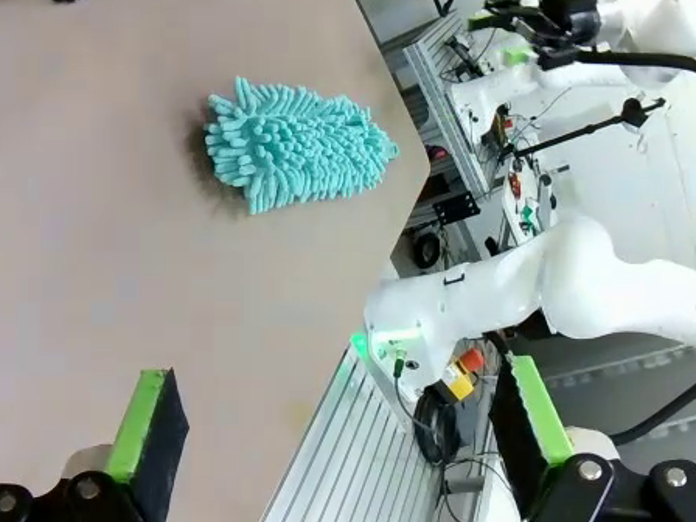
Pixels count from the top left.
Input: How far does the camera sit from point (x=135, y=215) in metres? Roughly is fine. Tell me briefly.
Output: Depth: 0.37 metres.
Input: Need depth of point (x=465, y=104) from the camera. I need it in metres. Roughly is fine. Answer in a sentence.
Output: The camera is 1.75 metres from point (x=465, y=104).
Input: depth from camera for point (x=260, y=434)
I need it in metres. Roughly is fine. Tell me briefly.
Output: Close to 0.43 metres.
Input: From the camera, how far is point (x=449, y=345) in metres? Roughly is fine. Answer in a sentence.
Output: Point (x=449, y=345) sits about 0.87 metres away.
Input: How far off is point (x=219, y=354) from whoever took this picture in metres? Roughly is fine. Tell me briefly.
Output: About 0.41 metres from the camera.
